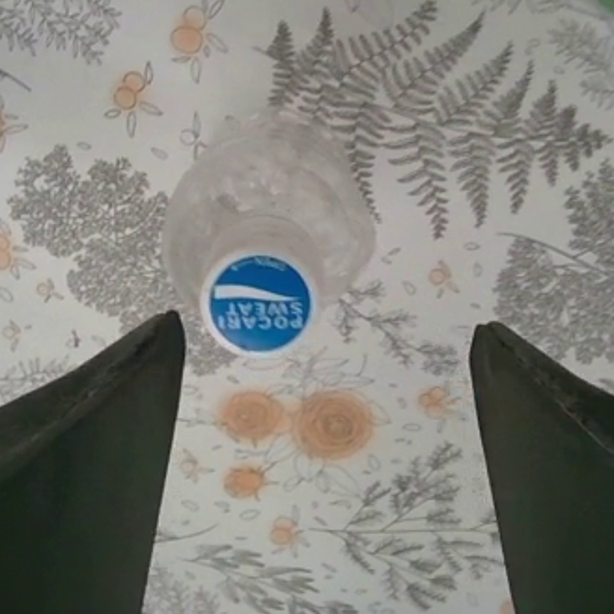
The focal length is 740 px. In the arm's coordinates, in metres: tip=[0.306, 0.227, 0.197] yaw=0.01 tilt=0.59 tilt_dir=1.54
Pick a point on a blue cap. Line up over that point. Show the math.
Blue cap: at (258, 301)
Going straight down, the gripper lands at: (324, 286)
Offset right in the picture ≈ -0.015 m
Offset up in the picture ≈ -0.003 m
Picture right, in the arm's axes = (cos(yaw), sin(yaw)) = (cos(0.01), sin(0.01)) = (1.000, 0.010)
Picture up, in the arm's axes = (-sin(yaw), cos(yaw)) = (-0.010, 1.000)
Move = offset right * picture right + offset up * picture up = -0.015 * (1.000, 0.010) + (-0.003) * (-0.010, 1.000) = (-0.015, -0.003) m
Target = tip + move = (0.306, 0.227) + (-0.015, -0.003) = (0.291, 0.224) m
Length of the move = sqrt((-0.015)^2 + (-0.003)^2) = 0.015 m
Lined up before the move (within 0.02 m)? 0.015 < 0.02, so yes
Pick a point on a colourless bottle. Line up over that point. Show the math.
Colourless bottle: at (265, 211)
Going straight down, the gripper lands at: (324, 286)
Offset right in the picture ≈ -0.015 m
Offset up in the picture ≈ 0.011 m
Picture right, in the arm's axes = (cos(yaw), sin(yaw)) = (cos(0.01), sin(0.01)) = (1.000, 0.010)
Picture up, in the arm's axes = (-sin(yaw), cos(yaw)) = (-0.010, 1.000)
Move = offset right * picture right + offset up * picture up = -0.015 * (1.000, 0.010) + 0.011 * (-0.010, 1.000) = (-0.015, 0.011) m
Target = tip + move = (0.306, 0.227) + (-0.015, 0.011) = (0.291, 0.238) m
Length of the move = sqrt((-0.015)^2 + 0.011^2) = 0.019 m
Lined up before the move (within 0.02 m)? 0.019 < 0.02, so yes
